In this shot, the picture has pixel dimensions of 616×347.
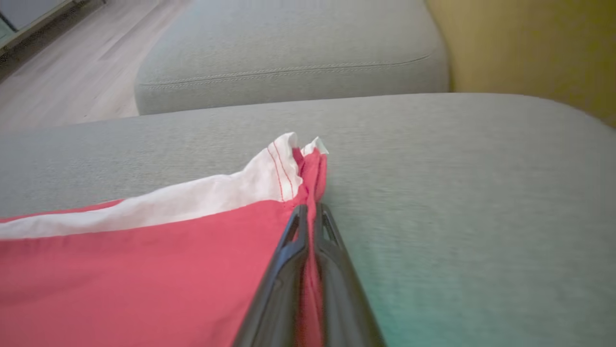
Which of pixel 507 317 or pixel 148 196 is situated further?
pixel 148 196

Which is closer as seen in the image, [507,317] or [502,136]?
[507,317]

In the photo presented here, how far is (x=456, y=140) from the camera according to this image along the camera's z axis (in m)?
0.21

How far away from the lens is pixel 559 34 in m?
0.25

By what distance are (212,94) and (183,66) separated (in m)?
0.09

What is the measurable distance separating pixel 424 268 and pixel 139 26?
7.847 ft

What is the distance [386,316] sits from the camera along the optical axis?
0.427 feet

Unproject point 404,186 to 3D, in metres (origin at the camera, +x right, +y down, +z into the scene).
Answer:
(0.073, -0.005, 0.180)

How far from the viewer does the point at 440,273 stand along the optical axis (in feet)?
0.46

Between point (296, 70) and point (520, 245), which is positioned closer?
point (520, 245)

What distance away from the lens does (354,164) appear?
0.653ft

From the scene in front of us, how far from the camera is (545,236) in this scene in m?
0.15

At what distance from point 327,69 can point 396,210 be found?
0.921ft

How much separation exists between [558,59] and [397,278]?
0.35 meters

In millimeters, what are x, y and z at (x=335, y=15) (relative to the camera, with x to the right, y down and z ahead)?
(49, -322, 425)

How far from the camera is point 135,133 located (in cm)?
27.1

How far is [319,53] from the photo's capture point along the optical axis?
37.2cm
